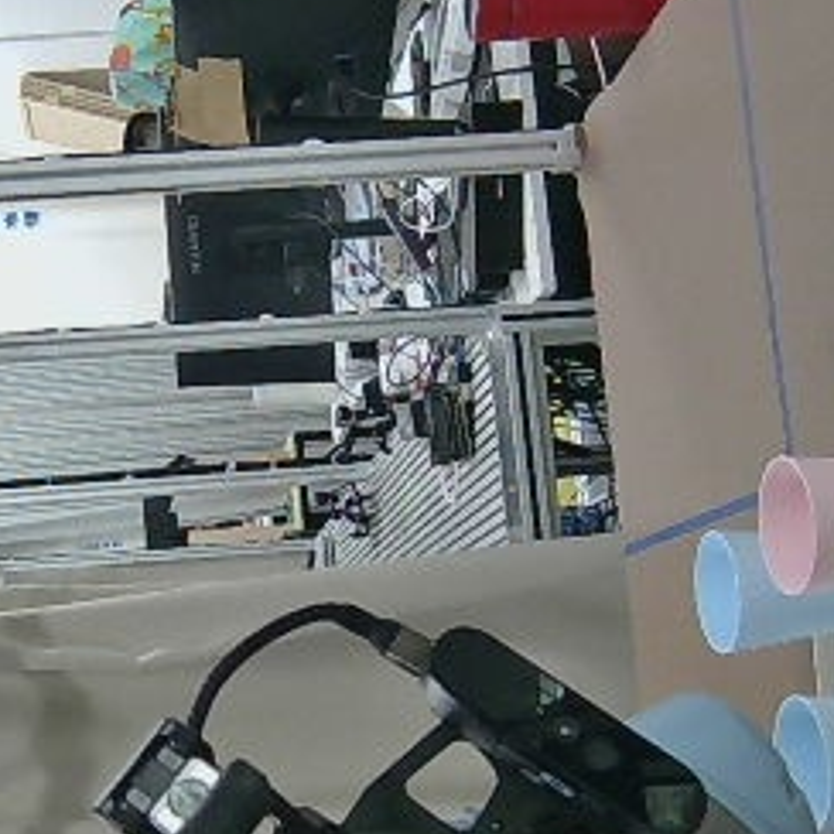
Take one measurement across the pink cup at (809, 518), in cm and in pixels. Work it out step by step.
True size: about 6.9 cm
Edges: (804, 460), (816, 590)
Apparent size = sqrt((816 - 804)^2 + (590 - 460)^2) = 131 px
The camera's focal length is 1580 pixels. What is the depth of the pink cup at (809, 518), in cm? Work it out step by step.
Distance = focal length * true size / apparent size = 1580 * 6.9 / 131 = 83.2 cm
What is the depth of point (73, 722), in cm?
199.8
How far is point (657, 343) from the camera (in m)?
1.314
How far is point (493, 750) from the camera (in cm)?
49.9
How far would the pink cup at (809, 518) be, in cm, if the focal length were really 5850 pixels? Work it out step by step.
Distance = focal length * true size / apparent size = 5850 * 6.9 / 131 = 308.1 cm
